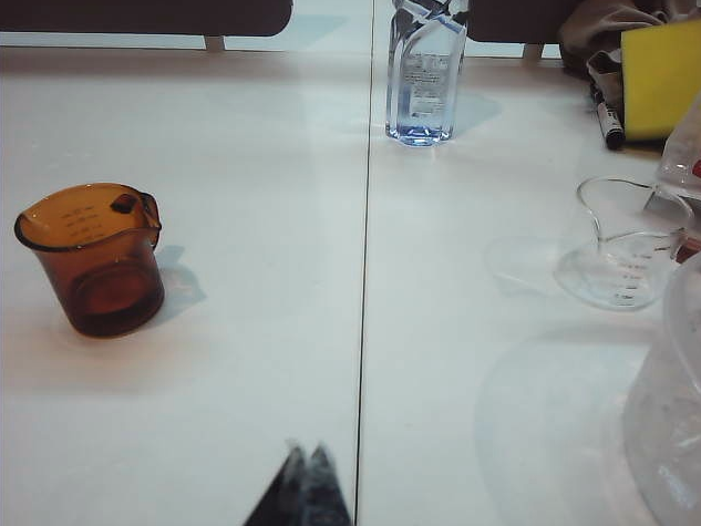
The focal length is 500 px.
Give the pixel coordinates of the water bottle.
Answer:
(428, 69)

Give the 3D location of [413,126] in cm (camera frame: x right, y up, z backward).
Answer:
(5.6, 12.0, -44.3)

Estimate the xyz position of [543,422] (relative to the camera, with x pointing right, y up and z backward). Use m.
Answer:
(0.088, -0.073, -0.229)

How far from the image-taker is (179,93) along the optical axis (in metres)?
0.536

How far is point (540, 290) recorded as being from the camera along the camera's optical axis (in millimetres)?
299

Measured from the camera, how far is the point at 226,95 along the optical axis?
534 mm

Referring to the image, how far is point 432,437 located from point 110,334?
17.3cm

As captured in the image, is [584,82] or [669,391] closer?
[669,391]

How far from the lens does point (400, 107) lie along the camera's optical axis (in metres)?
0.441

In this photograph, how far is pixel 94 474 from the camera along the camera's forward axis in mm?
210

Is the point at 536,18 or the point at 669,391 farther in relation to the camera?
the point at 536,18

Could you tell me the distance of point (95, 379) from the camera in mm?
248

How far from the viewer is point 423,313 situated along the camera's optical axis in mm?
283

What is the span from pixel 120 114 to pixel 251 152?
158 mm

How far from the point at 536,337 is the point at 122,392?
0.211 meters

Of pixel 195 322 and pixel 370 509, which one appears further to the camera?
pixel 195 322

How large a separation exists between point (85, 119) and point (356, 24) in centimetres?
43.5

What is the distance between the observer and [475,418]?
23.1 cm
